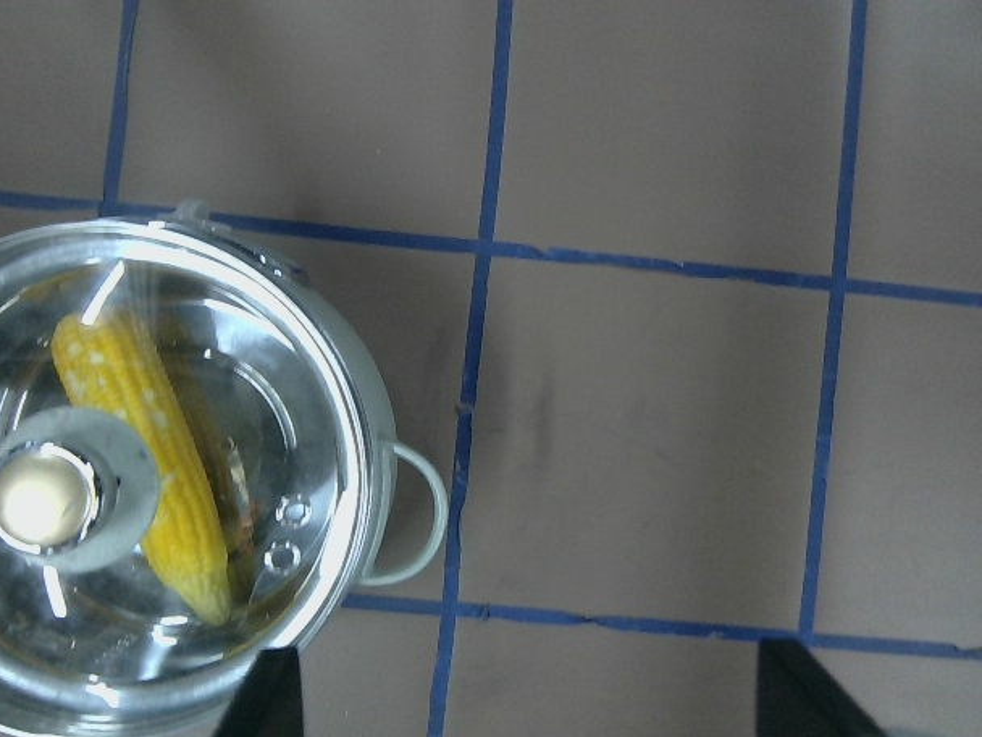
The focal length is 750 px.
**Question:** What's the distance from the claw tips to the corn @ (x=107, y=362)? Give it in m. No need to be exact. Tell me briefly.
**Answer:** Straight-line range from the fingertips to the corn @ (x=107, y=362): 0.30 m.

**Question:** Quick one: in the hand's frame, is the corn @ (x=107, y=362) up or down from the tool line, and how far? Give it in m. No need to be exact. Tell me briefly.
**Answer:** It's 0.05 m up in the gripper's frame.

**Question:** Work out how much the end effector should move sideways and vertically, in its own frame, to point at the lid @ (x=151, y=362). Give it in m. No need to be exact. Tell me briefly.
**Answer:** Go 0.18 m left and 0.04 m up.

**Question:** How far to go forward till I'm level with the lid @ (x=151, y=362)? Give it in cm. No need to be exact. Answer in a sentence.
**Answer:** Projected onto the approach axis, the distance from the fingertips to the lid @ (x=151, y=362) comes to 24 cm.

